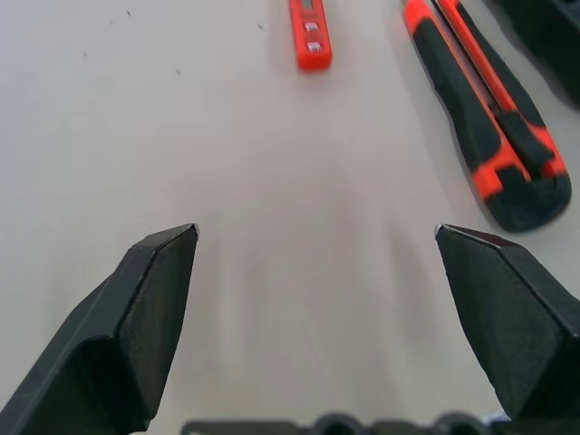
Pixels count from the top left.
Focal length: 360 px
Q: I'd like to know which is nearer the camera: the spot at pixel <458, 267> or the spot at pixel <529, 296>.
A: spot at pixel <529, 296>
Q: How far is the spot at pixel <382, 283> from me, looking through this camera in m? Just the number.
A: 0.140
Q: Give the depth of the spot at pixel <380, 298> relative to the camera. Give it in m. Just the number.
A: 0.138
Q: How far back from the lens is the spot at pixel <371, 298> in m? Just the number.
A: 0.138
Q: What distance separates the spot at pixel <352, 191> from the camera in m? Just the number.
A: 0.153
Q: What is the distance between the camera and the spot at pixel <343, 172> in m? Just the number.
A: 0.156
